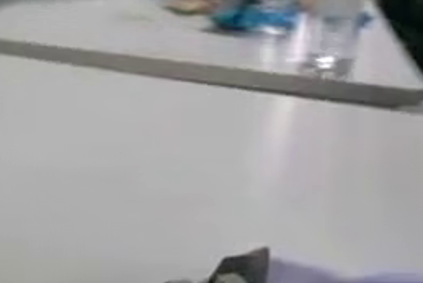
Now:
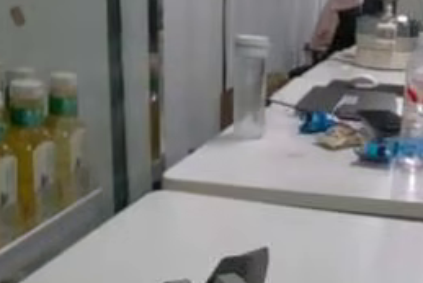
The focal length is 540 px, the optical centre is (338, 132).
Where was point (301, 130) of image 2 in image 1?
out of view
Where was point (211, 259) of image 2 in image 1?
out of view
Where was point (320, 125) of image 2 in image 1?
out of view
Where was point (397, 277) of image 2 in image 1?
[215, 149]
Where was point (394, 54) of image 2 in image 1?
out of view
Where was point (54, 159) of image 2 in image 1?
out of view
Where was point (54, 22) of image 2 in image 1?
out of view
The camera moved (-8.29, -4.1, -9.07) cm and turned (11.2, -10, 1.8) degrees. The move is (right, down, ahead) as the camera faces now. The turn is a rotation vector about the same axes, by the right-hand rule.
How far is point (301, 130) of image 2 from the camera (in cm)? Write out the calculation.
Match in image 1: out of view, so can't triangulate
Depth by eye ~ 112.5 cm
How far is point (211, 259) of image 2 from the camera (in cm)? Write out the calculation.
Match in image 1: out of view, so can't triangulate
Depth by eye ~ 55.8 cm
